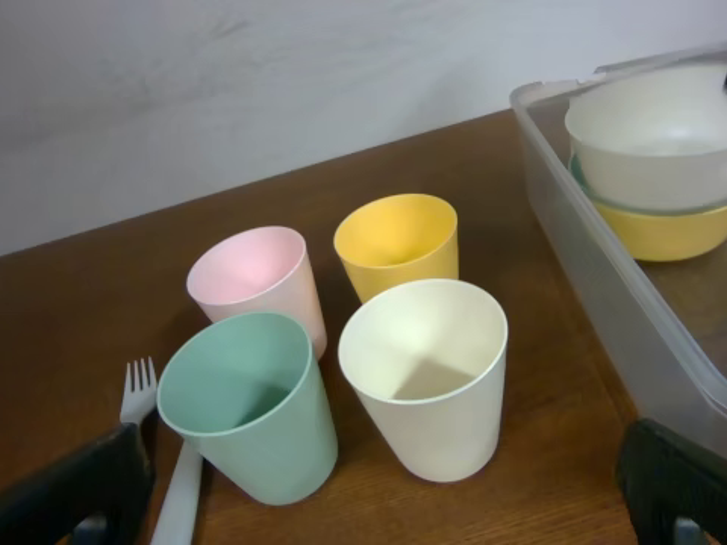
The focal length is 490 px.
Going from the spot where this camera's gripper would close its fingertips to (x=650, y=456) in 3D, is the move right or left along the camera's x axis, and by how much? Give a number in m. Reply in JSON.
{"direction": "right", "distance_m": 0.045}

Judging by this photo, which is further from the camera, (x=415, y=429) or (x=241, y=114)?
(x=241, y=114)

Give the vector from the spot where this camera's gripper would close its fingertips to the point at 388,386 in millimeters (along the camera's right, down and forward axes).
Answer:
(9, 28, 171)

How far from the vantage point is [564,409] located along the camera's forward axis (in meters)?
0.27

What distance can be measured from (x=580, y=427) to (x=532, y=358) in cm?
5.5

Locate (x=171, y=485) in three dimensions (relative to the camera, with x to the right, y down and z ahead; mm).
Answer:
(-111, 124, 291)

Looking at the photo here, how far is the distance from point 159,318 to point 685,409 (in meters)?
0.40

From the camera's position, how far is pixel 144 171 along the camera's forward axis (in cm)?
59.2

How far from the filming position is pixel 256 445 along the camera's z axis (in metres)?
0.22

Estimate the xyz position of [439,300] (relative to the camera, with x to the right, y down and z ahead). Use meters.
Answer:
(0.040, 0.014, 0.252)

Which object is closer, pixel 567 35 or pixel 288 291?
pixel 288 291

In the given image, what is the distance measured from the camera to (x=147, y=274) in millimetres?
505

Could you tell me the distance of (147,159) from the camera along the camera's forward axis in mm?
584

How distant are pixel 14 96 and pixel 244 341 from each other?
1.481 ft

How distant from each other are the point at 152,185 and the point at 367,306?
0.46 metres

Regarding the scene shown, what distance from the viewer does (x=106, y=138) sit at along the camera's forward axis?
565mm

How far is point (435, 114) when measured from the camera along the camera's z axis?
23.56 inches

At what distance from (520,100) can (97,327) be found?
1.352 feet

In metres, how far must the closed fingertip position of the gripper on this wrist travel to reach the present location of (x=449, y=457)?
0.15

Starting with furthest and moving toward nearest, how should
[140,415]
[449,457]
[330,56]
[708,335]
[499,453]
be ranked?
1. [330,56]
2. [140,415]
3. [708,335]
4. [499,453]
5. [449,457]

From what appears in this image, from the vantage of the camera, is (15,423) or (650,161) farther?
(15,423)

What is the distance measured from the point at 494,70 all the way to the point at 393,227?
349mm

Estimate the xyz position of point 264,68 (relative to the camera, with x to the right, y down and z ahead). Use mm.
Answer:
(-108, -223, 543)

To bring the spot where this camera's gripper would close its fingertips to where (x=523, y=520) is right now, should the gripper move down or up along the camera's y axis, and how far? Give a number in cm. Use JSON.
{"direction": "down", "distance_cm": 8.4}

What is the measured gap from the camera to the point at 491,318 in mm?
232

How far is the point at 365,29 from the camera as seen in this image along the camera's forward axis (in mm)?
533

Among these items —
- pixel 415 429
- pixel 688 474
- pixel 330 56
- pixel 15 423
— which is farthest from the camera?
pixel 330 56
